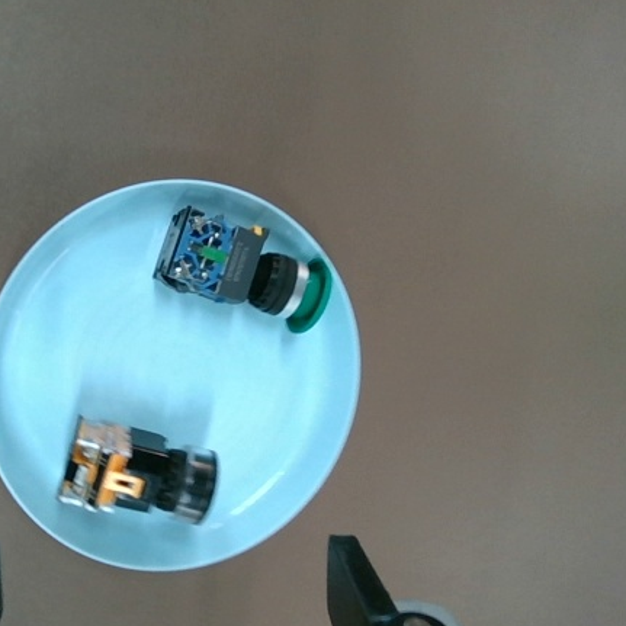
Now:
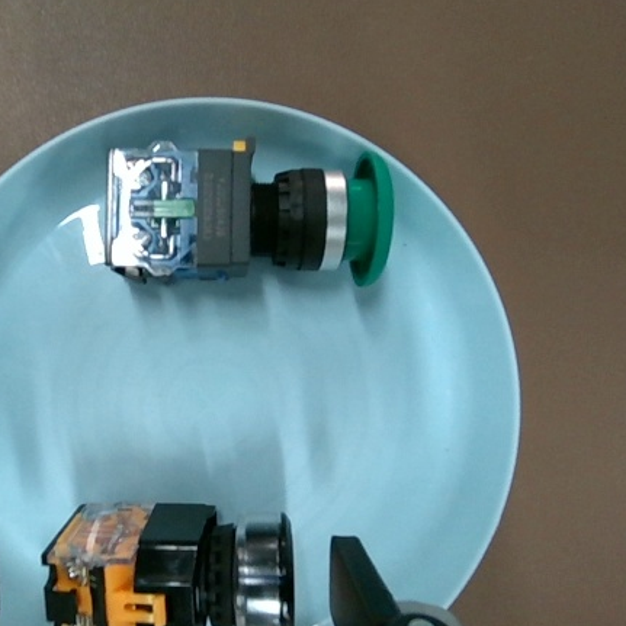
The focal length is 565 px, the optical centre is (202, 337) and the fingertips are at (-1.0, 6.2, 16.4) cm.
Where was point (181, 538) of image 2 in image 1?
[157, 449]
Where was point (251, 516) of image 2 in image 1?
[196, 448]
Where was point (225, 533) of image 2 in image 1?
[180, 454]
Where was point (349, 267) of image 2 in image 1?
[285, 318]
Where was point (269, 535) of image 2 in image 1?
[207, 462]
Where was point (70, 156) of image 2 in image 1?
[154, 193]
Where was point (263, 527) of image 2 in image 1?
[203, 457]
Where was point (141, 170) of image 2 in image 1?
[202, 225]
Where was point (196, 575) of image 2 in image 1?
[161, 473]
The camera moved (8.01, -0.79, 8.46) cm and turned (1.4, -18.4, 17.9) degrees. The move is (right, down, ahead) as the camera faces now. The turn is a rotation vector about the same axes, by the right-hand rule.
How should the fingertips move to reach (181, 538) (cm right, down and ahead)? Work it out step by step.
In image 1: (157, 449)
Lens distortion: small
Corrected for the turn = (157, 449) rotated by (-1.4, 18.4, -17.9) degrees = (380, 447)
Shift in x = 380 − 181 = 199 px
Pixels from centre = 380 − 202 = 178 px
Depth = (focal length × move right − pixels from centre × move ahead) ÷ shift = (565 × 8.01 − 178 × 8.46) ÷ 199 = (4525.65 − 1505.88) ÷ 199 = 3019.77 ÷ 199 = 15.2 cm
Right of the camera = (x − centre x) × depth ÷ focal length = (181 − 202) × 15.2 ÷ 565 = -0.6 cm
Down from the camera = (y − centre y) × depth ÷ focal length = (538 − 337) × 15.2 ÷ 565 = 5.4 cm
From the fingertips = (right, down, depth) − fingertips = (-0.6, 5.4, 15.2) − (-1.0, 6.2, 16.4) = (0.4, -0.8, -1.2) cm
Between the fingers? yes
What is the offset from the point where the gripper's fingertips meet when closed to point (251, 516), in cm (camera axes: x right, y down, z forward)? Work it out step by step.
In image 1: (196, 448)
Lens distortion: small
Corrected for the turn = (196, 448) rotated by (-1.4, 18.4, -17.9) degrees = (421, 436)
Shift in x = 421 − 251 = 170 px
Pixels from centre = 421 − 202 = 219 px
Depth = (focal length × move right − pixels from centre × move ahead) ÷ shift = (565 × 8.01 − 219 × 8.46) ÷ 170 = (4525.65 − 1852.74) ÷ 170 = 2672.91 ÷ 170 = 15.7 cm
Right of the camera = (x − centre x) × depth ÷ focal length = (251 − 202) × 15.7 ÷ 565 = 1.4 cm
Down from the camera = (y − centre y) × depth ÷ focal length = (516 − 337) × 15.7 ÷ 565 = 5.0 cm
From the fingertips = (right, down, depth) − fingertips = (1.4, 5.0, 15.7) − (-1.0, 6.2, 16.4) = (2.4, -1.2, -0.7) cm
Between the fingers? maybe
